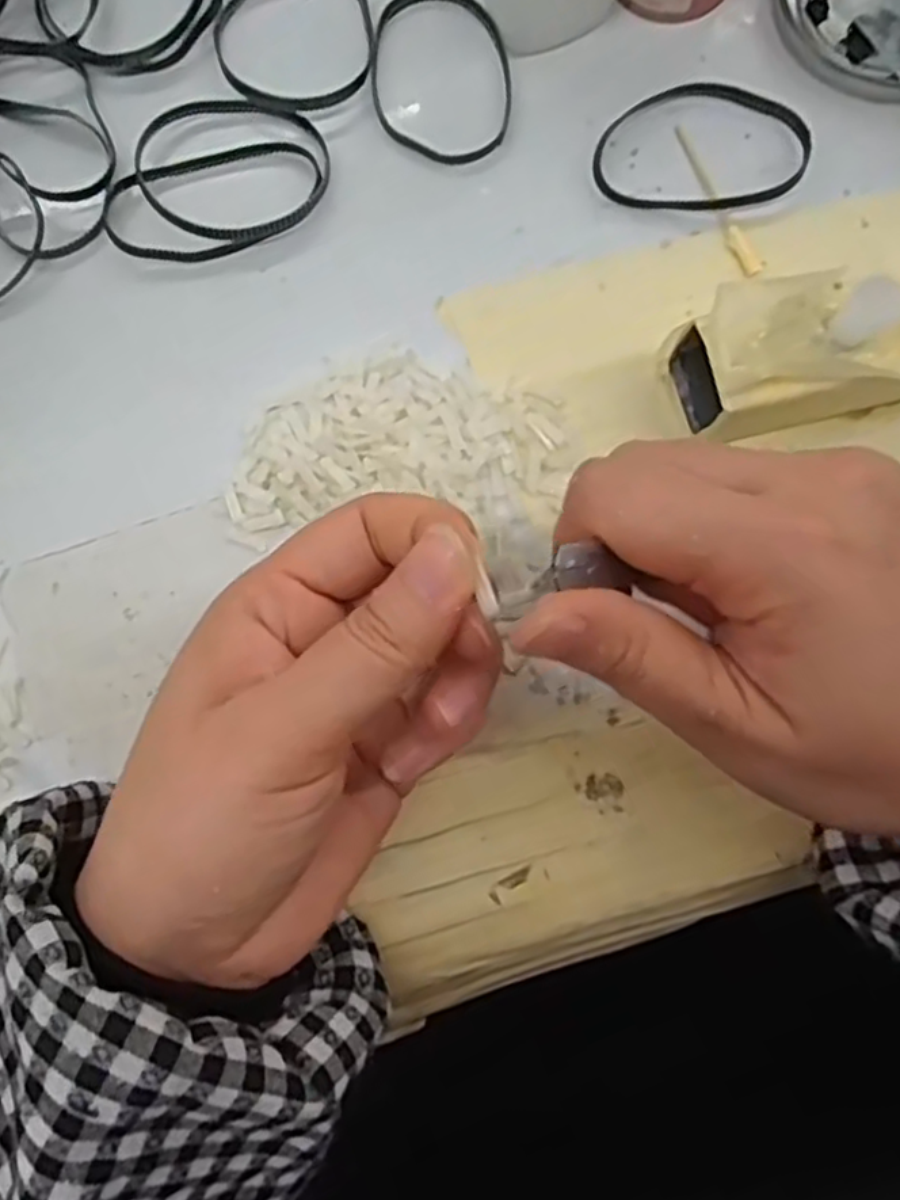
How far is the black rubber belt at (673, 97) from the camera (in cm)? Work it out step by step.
Edge pixels: (595, 147), (812, 147)
True span ≈ 7.3 cm
Span in pixels = 812 - 595 = 217 px
Focal length ≈ 840 px
Depth = focal length · true span / span in pixels = 840 · 7.3 / 217 = 28.3 cm
